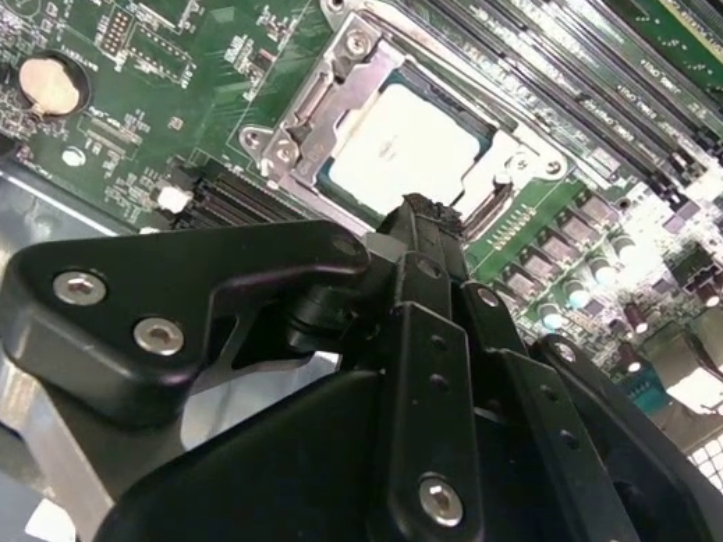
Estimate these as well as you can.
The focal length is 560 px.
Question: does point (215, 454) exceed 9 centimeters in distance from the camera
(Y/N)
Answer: N.

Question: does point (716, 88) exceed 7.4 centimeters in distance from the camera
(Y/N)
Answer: Y.

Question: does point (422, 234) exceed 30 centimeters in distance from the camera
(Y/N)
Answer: N.

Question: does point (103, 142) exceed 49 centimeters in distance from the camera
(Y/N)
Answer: N.

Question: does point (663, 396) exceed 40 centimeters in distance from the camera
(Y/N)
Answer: N.

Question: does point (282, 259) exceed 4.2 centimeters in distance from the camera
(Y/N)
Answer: Y.

